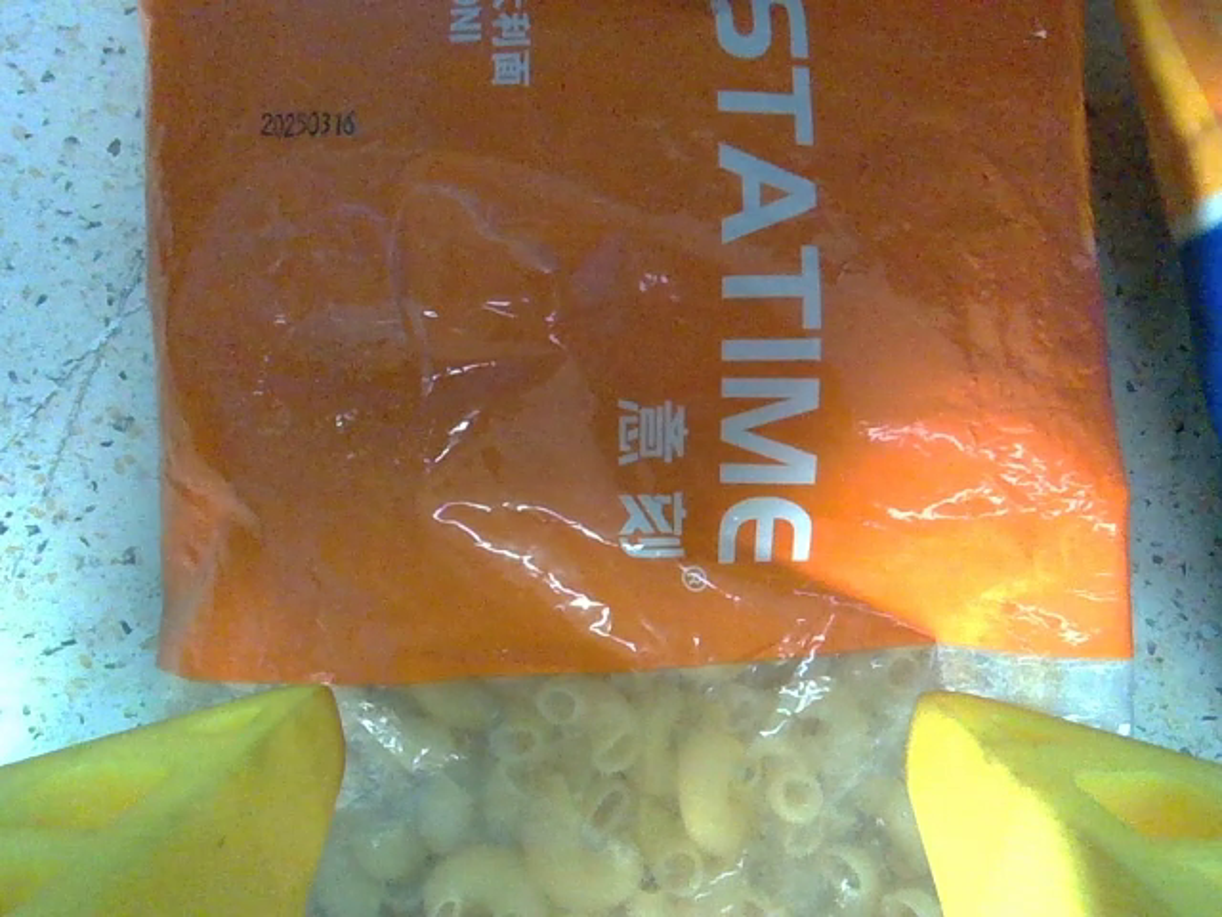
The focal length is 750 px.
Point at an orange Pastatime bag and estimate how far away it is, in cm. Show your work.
Position in the image: (621, 335)
Edge pixels: (156, 344), (1101, 319)
Span in pixels = sqrt((1101 - 156)^2 + (344 - 319)^2) = 945 px
Real span ≈ 15.9 cm
Distance from the camera = focal length * real span / span in pixels = 750 * 15.9 / 945 = 12.6 cm
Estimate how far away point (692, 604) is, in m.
0.124
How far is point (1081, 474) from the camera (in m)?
0.120
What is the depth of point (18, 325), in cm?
15.1
